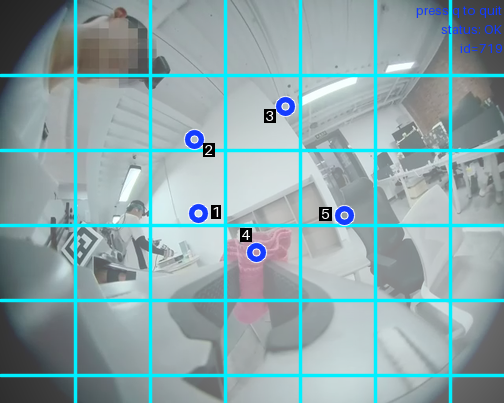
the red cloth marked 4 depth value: 97 mm
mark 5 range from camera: 892 mm
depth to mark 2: 1567 mm
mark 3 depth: 1743 mm
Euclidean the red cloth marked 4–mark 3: 2474 mm
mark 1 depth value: 1492 mm
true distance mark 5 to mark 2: 2101 mm
